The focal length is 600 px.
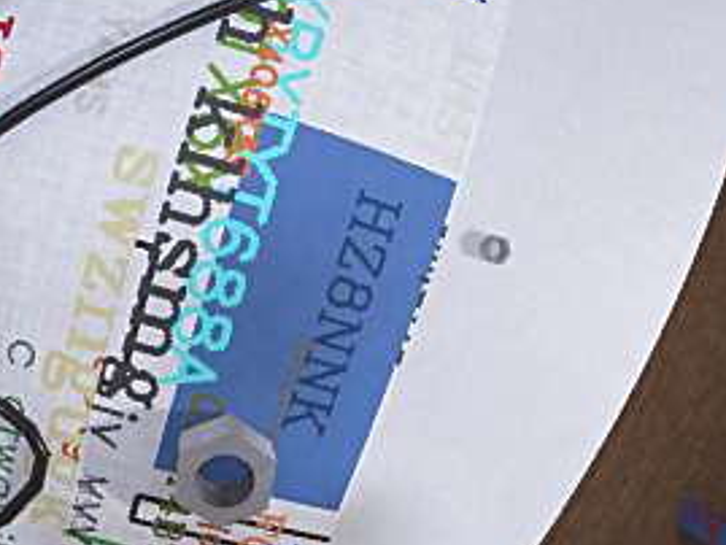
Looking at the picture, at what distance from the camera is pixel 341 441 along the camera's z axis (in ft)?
0.694

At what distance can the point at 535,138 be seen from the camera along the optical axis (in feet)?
0.715

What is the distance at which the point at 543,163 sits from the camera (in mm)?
220

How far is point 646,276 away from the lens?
0.240 meters

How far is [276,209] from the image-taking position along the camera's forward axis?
0.195m

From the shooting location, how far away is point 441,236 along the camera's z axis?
21.1 centimetres
